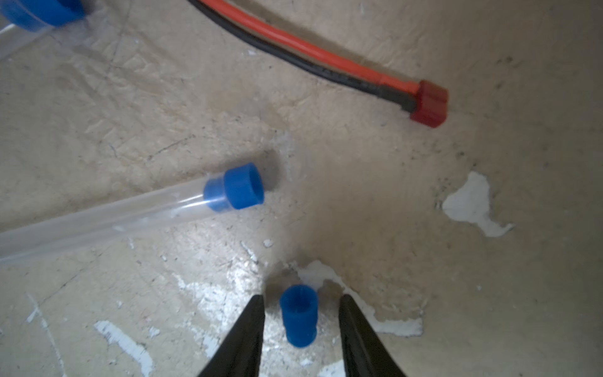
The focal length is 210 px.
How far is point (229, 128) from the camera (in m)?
0.089
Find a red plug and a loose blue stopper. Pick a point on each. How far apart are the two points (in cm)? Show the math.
Red plug: at (429, 104), depth ≈ 7.4 cm
Loose blue stopper: at (298, 314), depth ≈ 8.5 cm
Offset across the image ≈ 8.8 cm
Depth offset = 8.5 - 7.4 = 1.1 cm
Distance = √(offset across the image² + depth offset²) = √(8.8² + 1.1²) = 8.9 cm
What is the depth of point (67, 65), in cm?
8.7
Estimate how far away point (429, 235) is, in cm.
9.2
